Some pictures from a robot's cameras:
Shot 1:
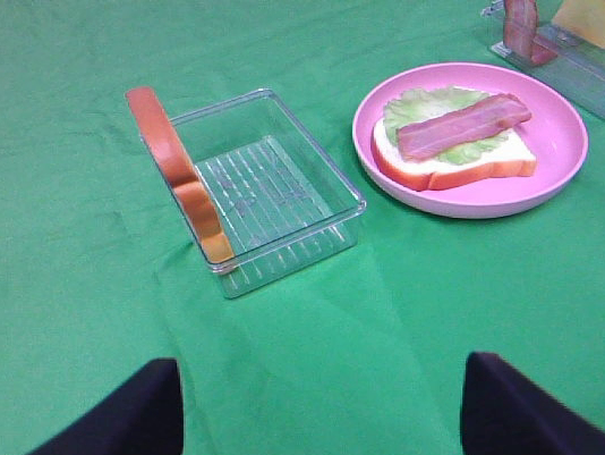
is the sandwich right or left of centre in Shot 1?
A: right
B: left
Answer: A
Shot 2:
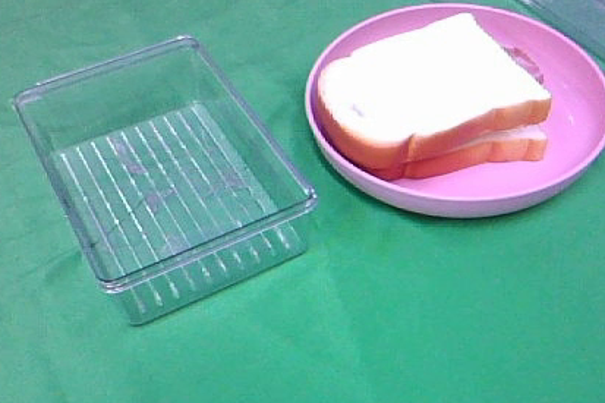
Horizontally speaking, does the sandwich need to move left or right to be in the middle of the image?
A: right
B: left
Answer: B
